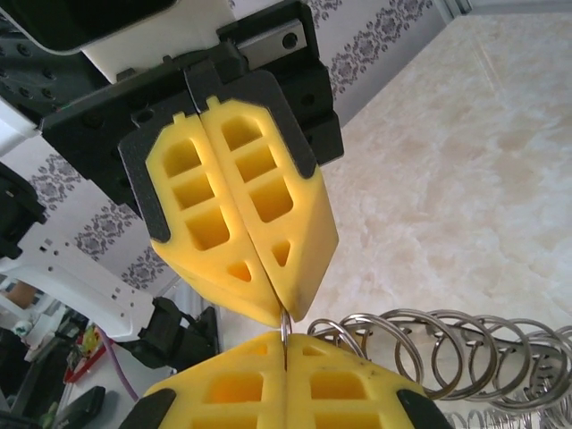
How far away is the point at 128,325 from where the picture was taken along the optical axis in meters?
0.461

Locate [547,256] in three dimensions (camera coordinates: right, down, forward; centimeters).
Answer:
(24.0, 3.5, 31.9)

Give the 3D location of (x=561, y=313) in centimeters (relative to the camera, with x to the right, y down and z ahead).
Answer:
(22.7, 7.8, 28.7)

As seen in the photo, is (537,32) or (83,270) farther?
(537,32)

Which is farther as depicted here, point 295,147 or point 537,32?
point 537,32

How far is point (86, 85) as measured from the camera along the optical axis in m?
0.183

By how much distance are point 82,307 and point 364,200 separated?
16.32 inches

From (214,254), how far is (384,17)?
2.522 ft

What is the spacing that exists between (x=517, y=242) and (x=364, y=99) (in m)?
0.517

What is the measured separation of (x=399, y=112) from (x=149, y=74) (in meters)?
0.585

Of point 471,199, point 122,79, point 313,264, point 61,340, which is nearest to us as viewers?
point 313,264

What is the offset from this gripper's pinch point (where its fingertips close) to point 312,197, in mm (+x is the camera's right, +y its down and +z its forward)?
(6, -41, 2)

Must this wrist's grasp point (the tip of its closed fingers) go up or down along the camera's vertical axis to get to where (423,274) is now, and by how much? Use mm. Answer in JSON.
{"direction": "down", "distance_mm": 29}

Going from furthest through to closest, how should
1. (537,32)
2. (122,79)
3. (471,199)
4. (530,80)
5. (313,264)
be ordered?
(537,32) → (530,80) → (471,199) → (122,79) → (313,264)

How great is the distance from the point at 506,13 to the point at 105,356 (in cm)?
111.4

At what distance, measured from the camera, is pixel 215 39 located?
0.411 feet

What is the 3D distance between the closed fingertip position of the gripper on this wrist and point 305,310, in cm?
1.2

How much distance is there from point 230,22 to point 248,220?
0.255 ft

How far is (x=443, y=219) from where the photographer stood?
42.3 centimetres

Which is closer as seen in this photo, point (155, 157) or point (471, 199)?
point (155, 157)

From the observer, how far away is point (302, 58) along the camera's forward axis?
0.451 ft

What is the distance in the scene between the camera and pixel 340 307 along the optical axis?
17.84 inches

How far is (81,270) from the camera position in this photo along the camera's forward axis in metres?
0.421

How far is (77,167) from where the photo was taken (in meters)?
0.126

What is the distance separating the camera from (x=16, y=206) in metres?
0.363

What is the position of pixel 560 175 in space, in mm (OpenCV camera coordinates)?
(280, -44, 354)

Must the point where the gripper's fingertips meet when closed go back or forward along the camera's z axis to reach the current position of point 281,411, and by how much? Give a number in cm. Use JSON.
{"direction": "back", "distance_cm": 3.5}
